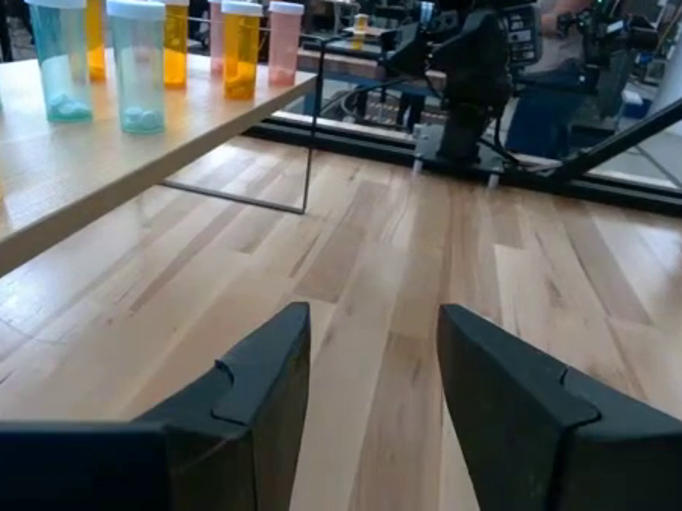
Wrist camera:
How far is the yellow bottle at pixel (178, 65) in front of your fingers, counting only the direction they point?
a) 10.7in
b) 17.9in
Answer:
a)
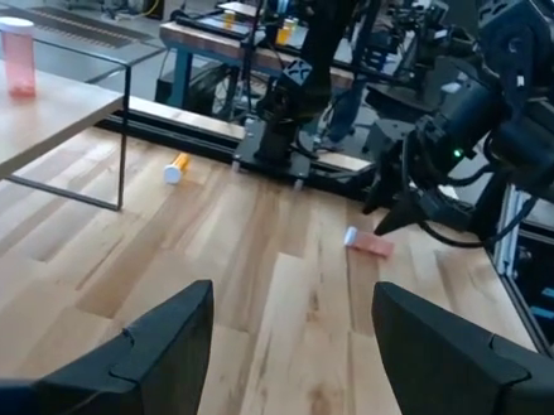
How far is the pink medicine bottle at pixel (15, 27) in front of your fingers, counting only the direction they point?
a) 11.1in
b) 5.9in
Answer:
a)
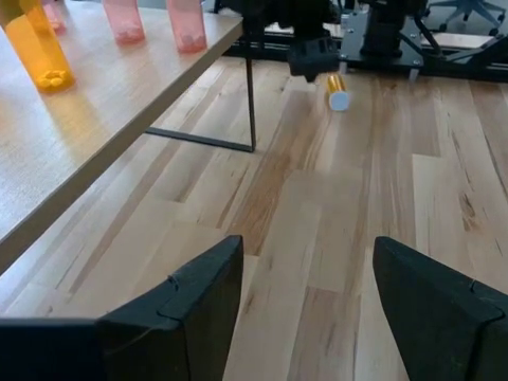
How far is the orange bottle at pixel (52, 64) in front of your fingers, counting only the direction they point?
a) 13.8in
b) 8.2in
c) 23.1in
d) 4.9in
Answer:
d)
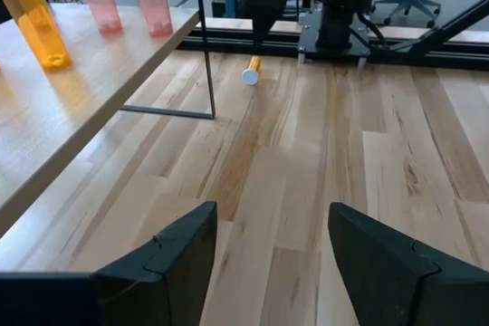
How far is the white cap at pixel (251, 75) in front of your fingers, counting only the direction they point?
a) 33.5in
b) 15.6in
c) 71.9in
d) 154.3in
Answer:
b)
